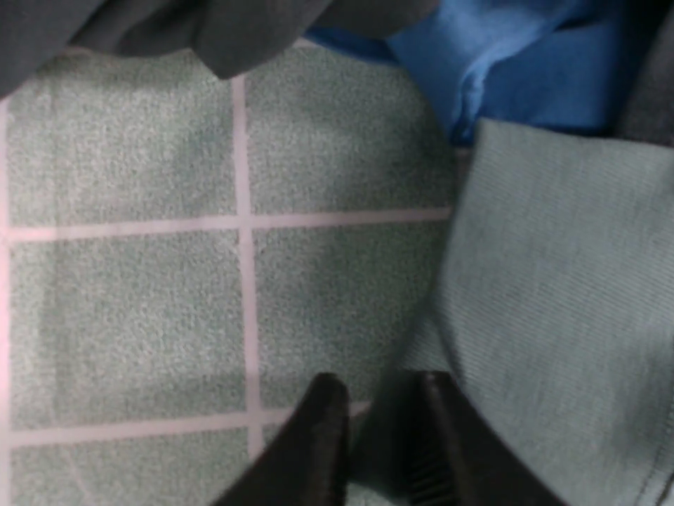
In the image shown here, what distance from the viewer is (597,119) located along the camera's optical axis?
117 millimetres

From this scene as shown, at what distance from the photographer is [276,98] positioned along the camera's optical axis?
0.457 ft

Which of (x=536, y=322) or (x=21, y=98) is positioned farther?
(x=21, y=98)

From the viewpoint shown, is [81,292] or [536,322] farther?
[81,292]

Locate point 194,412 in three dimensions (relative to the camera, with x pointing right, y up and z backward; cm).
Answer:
(-2.8, -3.1, -12.6)

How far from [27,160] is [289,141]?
5.4cm

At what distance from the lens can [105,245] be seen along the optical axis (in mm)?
132

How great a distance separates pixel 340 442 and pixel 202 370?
0.042 metres

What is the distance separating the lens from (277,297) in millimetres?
131

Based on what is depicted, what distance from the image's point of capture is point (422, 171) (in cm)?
13.8

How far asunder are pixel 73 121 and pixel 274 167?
43 millimetres

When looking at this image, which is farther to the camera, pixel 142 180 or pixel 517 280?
pixel 142 180

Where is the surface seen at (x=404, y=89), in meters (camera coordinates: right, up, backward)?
(0.015, 0.036, -0.141)

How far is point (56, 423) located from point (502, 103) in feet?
0.345

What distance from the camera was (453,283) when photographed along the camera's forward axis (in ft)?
0.364

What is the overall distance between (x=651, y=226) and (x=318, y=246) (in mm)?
64

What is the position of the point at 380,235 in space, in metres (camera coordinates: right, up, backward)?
(0.009, 0.004, -0.135)

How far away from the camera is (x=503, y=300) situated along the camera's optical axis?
0.110 m

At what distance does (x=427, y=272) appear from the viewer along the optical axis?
133 mm

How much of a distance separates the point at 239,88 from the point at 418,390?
0.248ft

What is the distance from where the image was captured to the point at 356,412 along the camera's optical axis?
0.415 feet
